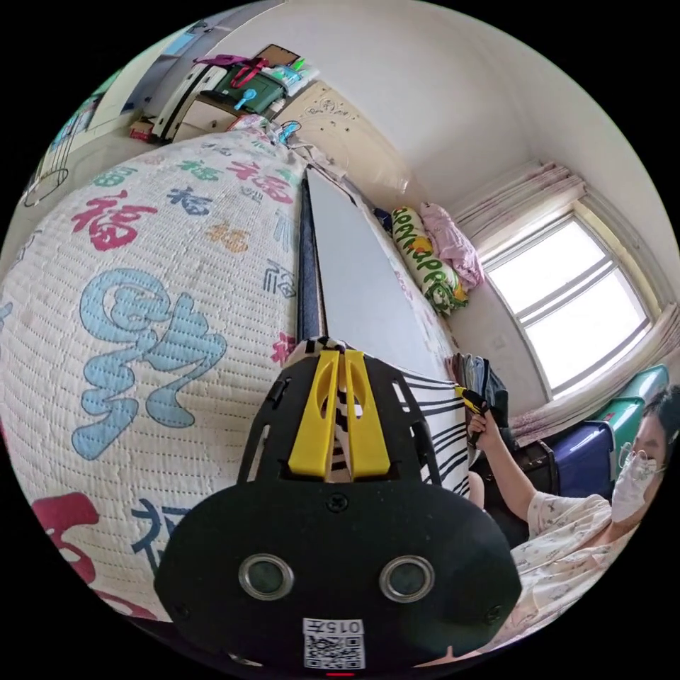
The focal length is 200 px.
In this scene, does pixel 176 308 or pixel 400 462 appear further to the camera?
pixel 176 308

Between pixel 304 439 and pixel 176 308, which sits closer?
pixel 304 439

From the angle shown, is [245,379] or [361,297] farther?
[361,297]

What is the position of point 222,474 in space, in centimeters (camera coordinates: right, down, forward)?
(-12.0, 12.9, 15.4)

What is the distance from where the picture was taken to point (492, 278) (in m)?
2.043

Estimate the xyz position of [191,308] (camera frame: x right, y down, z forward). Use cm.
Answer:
(-18.9, -4.8, 20.6)

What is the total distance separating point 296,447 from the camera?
0.067 meters

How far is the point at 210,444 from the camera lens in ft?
0.536

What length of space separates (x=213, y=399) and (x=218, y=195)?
17.31 inches

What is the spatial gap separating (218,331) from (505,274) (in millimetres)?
2935

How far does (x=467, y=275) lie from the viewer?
5.386 ft

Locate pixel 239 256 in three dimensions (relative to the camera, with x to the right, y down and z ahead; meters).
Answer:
(-0.175, -0.152, 0.291)

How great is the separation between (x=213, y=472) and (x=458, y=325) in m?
2.302

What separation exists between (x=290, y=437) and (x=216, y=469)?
0.161 metres

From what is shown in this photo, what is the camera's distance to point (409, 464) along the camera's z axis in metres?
0.061

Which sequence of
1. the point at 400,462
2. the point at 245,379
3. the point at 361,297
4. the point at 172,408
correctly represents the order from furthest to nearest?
the point at 361,297
the point at 245,379
the point at 172,408
the point at 400,462

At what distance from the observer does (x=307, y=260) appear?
42.5 centimetres

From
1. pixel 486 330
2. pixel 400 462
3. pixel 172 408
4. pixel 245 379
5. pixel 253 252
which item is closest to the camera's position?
pixel 400 462

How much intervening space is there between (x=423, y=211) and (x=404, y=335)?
1994mm

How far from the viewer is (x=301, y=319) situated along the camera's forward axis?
1.077 feet

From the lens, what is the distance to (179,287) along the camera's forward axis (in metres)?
0.202

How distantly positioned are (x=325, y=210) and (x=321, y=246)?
342mm

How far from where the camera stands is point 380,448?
0.067 m
